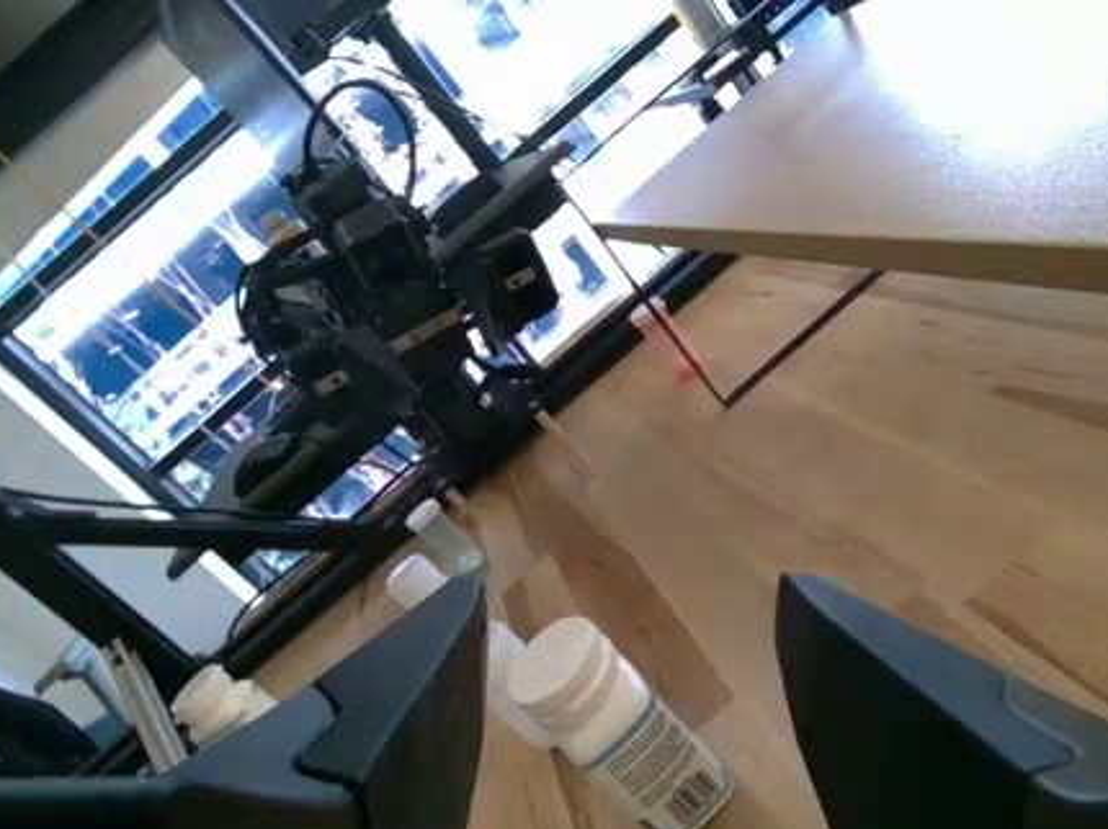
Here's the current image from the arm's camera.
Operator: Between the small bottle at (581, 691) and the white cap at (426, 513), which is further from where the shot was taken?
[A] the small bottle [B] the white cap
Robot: [B] the white cap
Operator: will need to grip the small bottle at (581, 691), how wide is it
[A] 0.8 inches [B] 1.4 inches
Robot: [B] 1.4 inches
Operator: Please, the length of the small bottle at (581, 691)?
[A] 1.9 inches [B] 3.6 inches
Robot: [B] 3.6 inches
